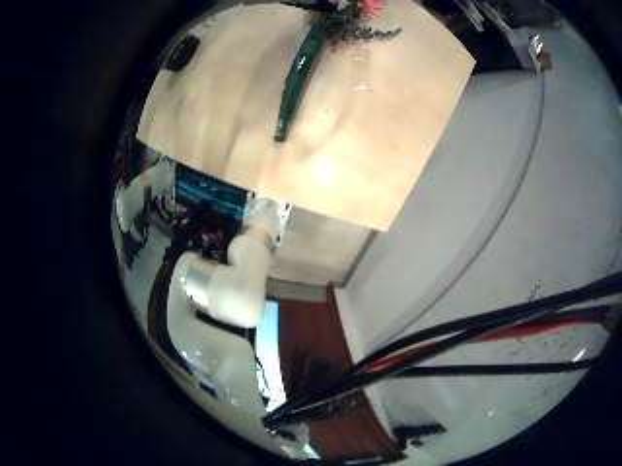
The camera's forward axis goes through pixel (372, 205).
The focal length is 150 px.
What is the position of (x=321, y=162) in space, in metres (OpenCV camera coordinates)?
(-0.128, -0.106, 0.340)

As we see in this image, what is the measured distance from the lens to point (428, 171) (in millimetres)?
1018

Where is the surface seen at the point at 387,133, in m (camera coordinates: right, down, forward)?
(0.038, -0.193, 0.364)

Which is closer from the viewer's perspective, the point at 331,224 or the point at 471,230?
the point at 471,230

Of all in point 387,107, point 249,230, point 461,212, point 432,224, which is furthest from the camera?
point 432,224

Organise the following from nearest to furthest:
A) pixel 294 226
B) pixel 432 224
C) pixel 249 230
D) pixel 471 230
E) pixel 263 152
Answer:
pixel 249 230 < pixel 263 152 < pixel 471 230 < pixel 432 224 < pixel 294 226

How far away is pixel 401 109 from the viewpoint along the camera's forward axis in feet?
1.136

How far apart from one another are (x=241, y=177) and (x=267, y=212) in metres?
0.113

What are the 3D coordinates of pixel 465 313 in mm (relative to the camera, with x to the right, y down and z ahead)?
(431, 509, 507)

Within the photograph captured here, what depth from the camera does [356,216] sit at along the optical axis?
0.443 metres

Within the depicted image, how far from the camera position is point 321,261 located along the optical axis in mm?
1334

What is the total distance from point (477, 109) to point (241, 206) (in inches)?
54.25

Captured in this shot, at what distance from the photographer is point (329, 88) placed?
0.269 metres

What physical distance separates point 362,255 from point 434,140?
1.251m

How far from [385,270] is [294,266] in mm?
903

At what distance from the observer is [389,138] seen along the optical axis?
0.373 meters

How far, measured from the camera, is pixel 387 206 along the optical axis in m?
0.467

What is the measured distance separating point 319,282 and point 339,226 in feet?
2.571

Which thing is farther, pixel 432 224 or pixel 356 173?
pixel 432 224

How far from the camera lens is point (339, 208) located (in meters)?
0.411

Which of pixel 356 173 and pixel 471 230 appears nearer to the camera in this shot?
pixel 356 173

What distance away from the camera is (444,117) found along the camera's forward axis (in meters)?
0.395

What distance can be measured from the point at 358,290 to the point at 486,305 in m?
1.111
